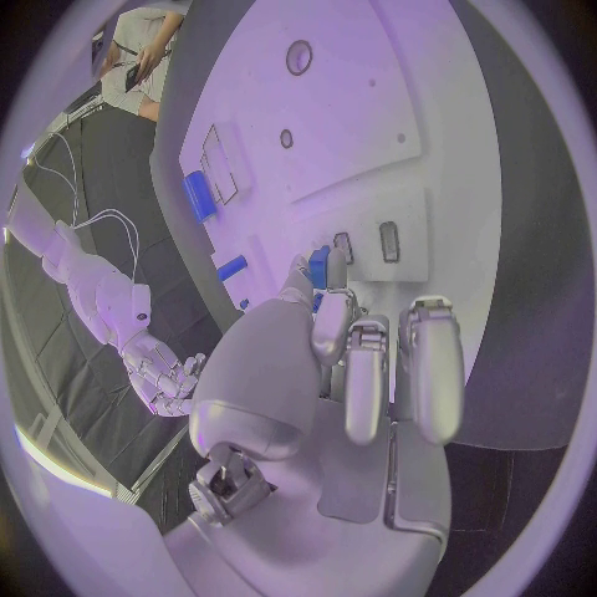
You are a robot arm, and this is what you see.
camera distance: the spot at [202, 129] less than the spot at [273, 121]? Yes or no?
Answer:
no
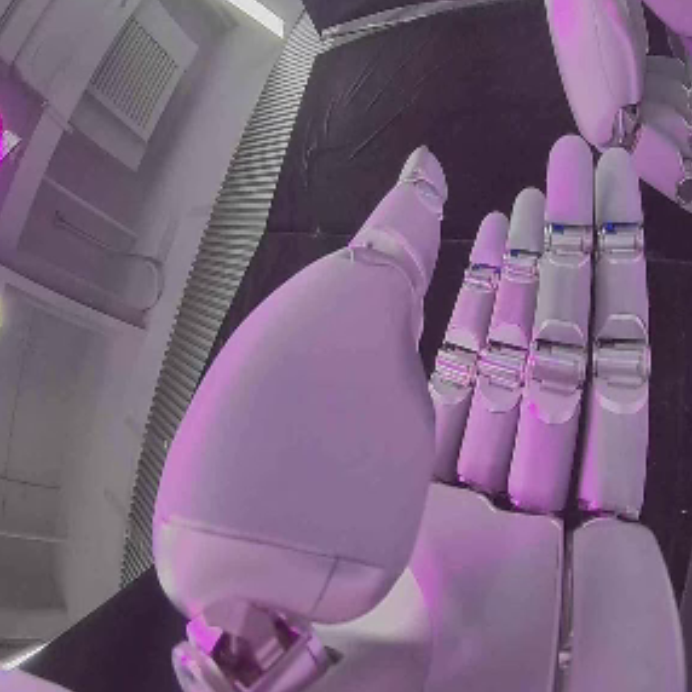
camera distance: the spot at [308, 52] less than the spot at [339, 114]? Yes or no?
Answer:
no
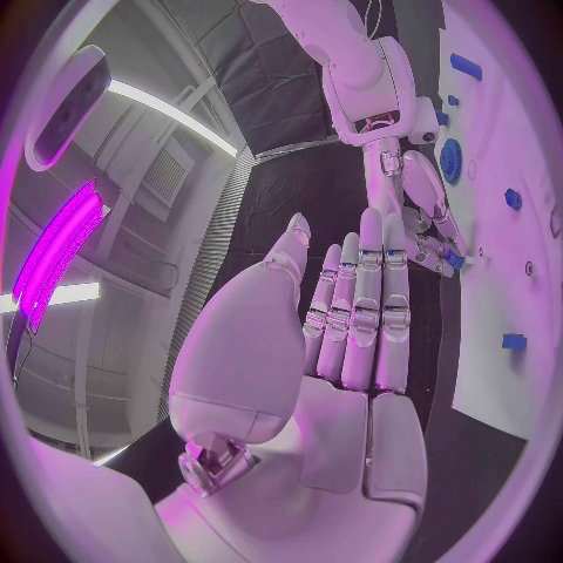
camera distance: the spot at [353, 180] less than the spot at [266, 117]? Yes or no?
Answer:
yes
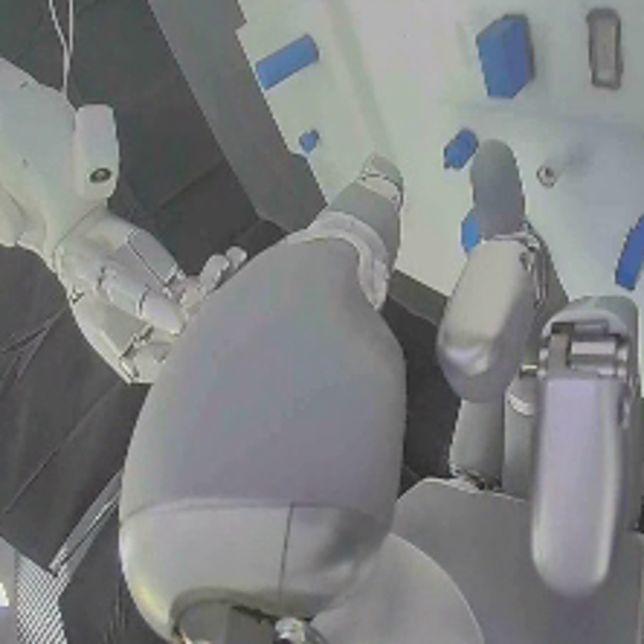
camera distance: the spot at [291, 39] less than the spot at [465, 1]? Yes or no?
Answer:
no
